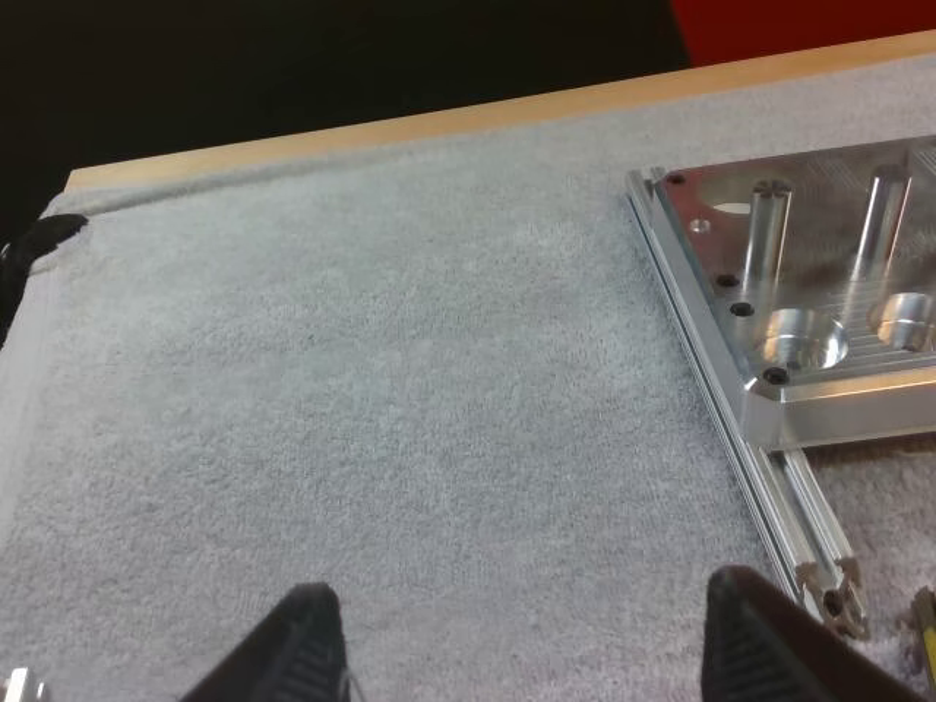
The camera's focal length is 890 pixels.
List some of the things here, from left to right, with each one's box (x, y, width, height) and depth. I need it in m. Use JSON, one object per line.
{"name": "gray towel", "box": [0, 57, 936, 645], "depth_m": 0.455}
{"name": "silver metal block", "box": [646, 137, 290, 313], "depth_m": 0.402}
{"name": "small silver metal part", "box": [743, 180, 50, 107], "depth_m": 0.384}
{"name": "small silver metal part", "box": [851, 164, 60, 115], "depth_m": 0.386}

